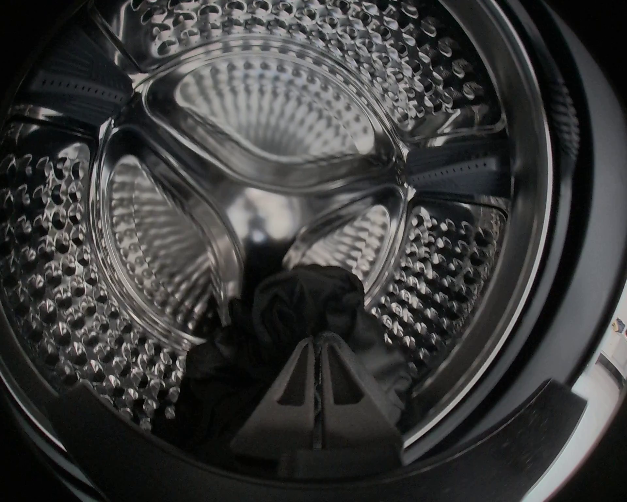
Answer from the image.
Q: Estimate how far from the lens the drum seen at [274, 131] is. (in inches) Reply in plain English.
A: Measured from the camera, the drum seen at [274, 131] is 7.1 in away.
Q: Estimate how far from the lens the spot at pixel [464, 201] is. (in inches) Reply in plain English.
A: Measured from the camera, the spot at pixel [464, 201] is 7.0 in away.
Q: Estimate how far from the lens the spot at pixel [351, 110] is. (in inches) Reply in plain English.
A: Measured from the camera, the spot at pixel [351, 110] is 8.5 in away.
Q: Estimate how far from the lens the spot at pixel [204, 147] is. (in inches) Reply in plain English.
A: Measured from the camera, the spot at pixel [204, 147] is 5.8 in away.
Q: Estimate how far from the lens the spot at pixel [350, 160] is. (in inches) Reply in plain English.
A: Measured from the camera, the spot at pixel [350, 160] is 8.8 in away.
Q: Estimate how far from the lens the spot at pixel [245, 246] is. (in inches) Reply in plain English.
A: Measured from the camera, the spot at pixel [245, 246] is 7.1 in away.
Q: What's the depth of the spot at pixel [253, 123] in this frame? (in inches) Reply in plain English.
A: The distance from the camera to the spot at pixel [253, 123] is 6.6 in.
